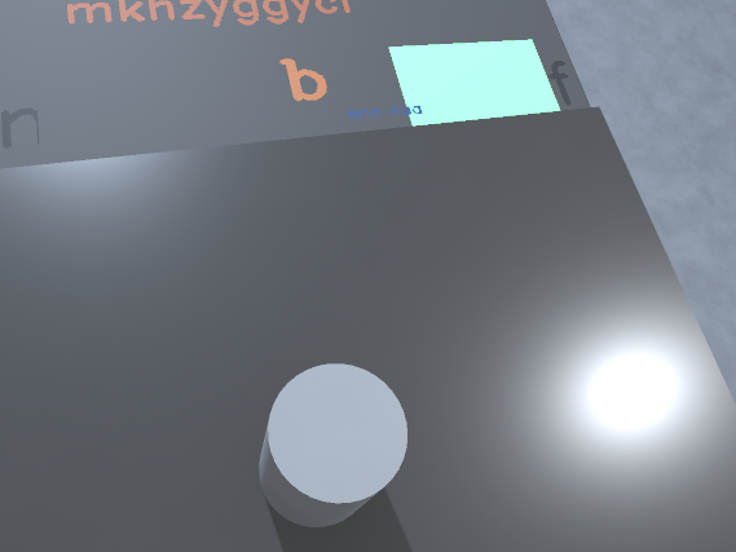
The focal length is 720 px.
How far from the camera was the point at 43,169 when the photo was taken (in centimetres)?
32.3

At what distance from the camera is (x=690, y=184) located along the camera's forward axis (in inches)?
51.65

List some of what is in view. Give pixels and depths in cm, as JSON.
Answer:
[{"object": "cylinder", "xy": [330, 444], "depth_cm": 23.0}]

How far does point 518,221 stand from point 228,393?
16.5 centimetres

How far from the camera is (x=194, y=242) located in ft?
1.05

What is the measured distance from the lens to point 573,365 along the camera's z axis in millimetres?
329

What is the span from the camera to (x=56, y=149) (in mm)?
330

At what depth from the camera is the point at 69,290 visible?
301 millimetres

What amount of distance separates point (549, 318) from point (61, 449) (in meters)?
0.22

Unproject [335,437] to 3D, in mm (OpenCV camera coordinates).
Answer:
(-10, 52, 231)

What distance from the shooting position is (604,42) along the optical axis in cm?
143.2

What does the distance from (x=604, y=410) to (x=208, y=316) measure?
180 millimetres

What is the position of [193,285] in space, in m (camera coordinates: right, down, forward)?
(-0.076, 0.004, 0.312)

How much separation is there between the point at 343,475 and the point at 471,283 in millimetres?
138

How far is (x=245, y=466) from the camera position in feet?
0.93
